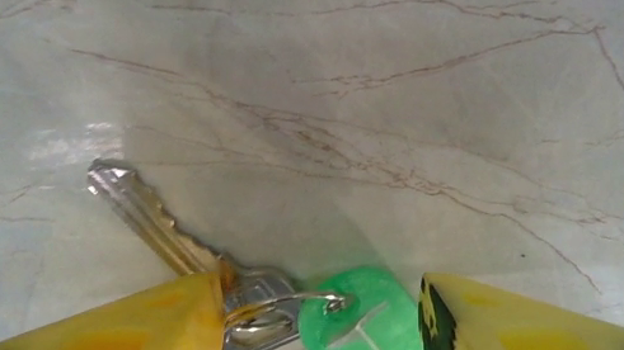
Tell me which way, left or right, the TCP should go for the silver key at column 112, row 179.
left

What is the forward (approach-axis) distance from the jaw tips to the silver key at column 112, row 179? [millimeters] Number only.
6

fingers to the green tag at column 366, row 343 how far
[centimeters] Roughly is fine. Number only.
2

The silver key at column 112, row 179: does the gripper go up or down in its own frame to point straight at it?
up

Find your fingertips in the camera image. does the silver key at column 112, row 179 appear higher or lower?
higher

